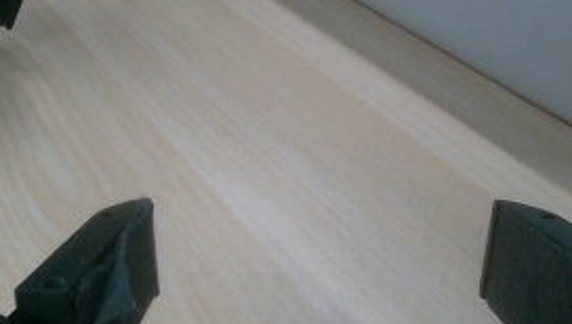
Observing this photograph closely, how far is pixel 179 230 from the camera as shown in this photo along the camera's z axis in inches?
6.96

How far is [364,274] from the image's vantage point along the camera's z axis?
0.525ft

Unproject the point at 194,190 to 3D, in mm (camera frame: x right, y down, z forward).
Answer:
(-38, 12, 189)

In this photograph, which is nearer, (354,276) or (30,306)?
(30,306)

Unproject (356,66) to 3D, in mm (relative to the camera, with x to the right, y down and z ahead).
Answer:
(35, -47, 231)

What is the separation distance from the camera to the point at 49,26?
0.27m

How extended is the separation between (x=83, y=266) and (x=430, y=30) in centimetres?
20.3

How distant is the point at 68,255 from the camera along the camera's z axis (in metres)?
0.07

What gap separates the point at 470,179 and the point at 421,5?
0.296 feet

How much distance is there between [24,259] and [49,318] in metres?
0.13

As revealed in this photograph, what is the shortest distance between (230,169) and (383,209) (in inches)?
2.59

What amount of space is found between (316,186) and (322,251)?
0.03 metres

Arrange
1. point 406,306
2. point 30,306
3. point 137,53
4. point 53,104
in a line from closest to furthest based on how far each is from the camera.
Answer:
point 30,306 → point 406,306 → point 53,104 → point 137,53

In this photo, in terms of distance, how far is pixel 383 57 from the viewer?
0.23 m

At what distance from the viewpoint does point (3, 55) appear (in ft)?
0.85

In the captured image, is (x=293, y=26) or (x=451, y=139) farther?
(x=293, y=26)

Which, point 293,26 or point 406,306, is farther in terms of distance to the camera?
point 293,26

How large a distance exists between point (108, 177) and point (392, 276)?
0.409 ft

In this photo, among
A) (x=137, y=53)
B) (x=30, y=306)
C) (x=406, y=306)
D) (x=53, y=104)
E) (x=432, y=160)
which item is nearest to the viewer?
(x=30, y=306)

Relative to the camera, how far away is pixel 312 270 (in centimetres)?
16.2

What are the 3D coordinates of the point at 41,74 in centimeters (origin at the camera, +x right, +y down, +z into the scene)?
(-13.1, -4.7, 24.5)

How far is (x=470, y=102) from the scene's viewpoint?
0.690ft

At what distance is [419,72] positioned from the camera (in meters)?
0.23
